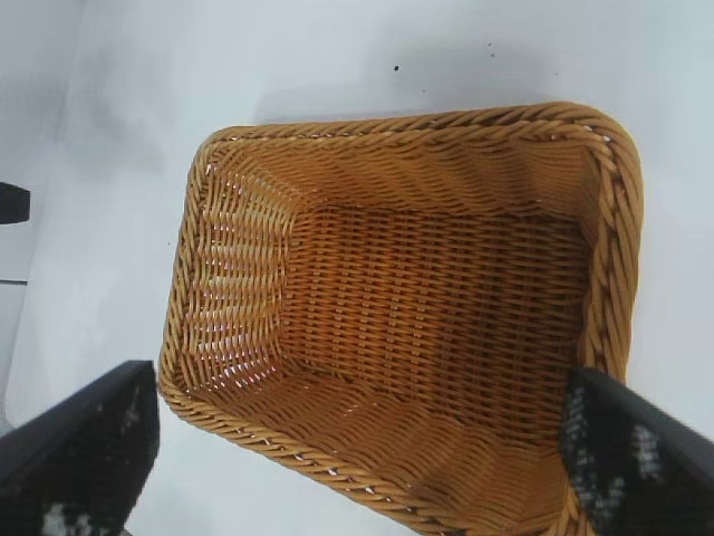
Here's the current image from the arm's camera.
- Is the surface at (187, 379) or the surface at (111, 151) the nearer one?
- The surface at (187, 379).
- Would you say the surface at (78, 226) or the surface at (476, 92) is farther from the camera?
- The surface at (78, 226).
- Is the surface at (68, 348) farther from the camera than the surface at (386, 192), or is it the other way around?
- The surface at (68, 348).
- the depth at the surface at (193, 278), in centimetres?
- Approx. 36.5 cm.
